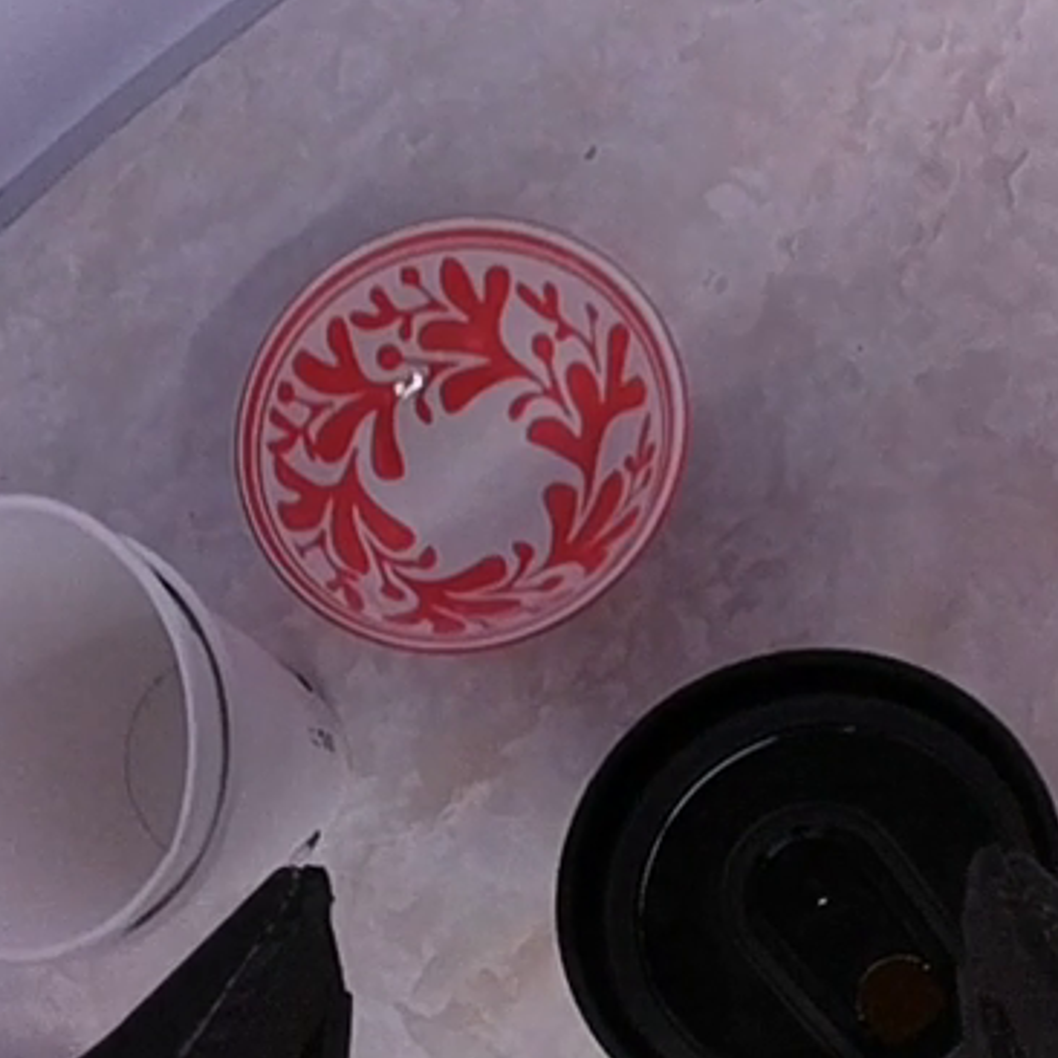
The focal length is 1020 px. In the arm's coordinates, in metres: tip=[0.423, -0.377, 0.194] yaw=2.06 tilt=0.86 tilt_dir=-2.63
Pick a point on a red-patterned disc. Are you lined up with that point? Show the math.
Red-patterned disc: pixel (466, 409)
Spot straight below the gripper: (662, 885)
Gap right in the picture ≈ -0.055 m
Gap up in the picture ≈ 0.129 m
Picture right, in the arm's axes = (cos(yaw), sin(yaw)) = (cos(2.06), sin(2.06)) = (-0.470, 0.883)
Picture up, in the arm's axes = (-sin(yaw), cos(yaw)) = (-0.883, -0.470)
Move = gap right × picture right + gap up × picture up = -0.055 × (-0.470, 0.883) + 0.129 × (-0.883, -0.470) = (-0.088, -0.109) m
Goal = tip + move = (0.423, -0.377) + (-0.088, -0.109) = (0.335, -0.486) m
Distance to move = √((-0.088)² + (-0.109)²) = 0.140 m
Lined up (within 0.02 m)? 0.140 ≥ 0.02, so no
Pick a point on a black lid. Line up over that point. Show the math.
Black lid: pixel (773, 842)
Spot straight below the gripper: (662, 885)
Gap right in the picture ≈ 0.018 m
Gap up in the picture ≈ 0.006 m
Picture right, in the arm's axes = (cos(yaw), sin(yaw)) = (cos(2.06), sin(2.06)) = (-0.470, 0.883)
Picture up, in the arm's axes = (-sin(yaw), cos(yaw)) = (-0.883, -0.470)
Move = gap right × picture right + gap up × picture up = 0.018 × (-0.470, 0.883) + 0.006 × (-0.883, -0.470) = (-0.014, 0.013) m
Goal = tip + move = (0.423, -0.377) + (-0.014, 0.013) = (0.409, -0.364) m
Distance to move = √((-0.014)² + 0.013²) = 0.019 m
Lined up to begin with (within 0.02 m)? 0.019 < 0.02, so yes
